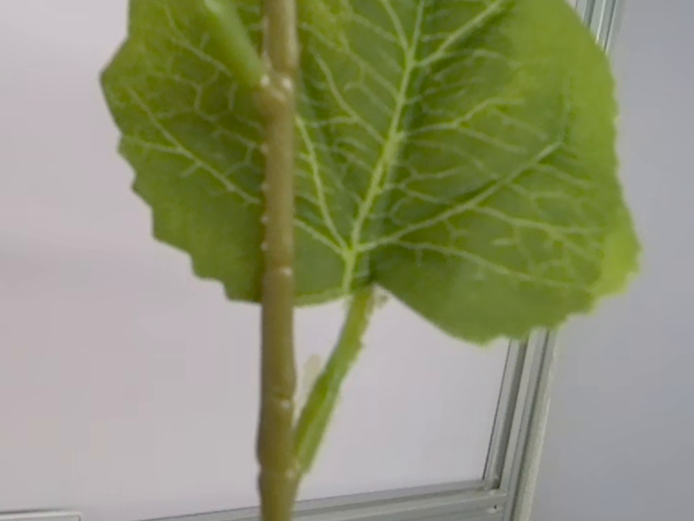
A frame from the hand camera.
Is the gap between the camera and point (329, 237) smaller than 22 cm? yes
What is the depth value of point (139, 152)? roughly 8.9 cm
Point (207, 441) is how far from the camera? roughly 51.5 cm
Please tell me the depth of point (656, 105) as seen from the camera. roughly 64.8 cm
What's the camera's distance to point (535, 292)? roughly 9.1 cm
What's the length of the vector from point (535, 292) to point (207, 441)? roughly 46.3 cm
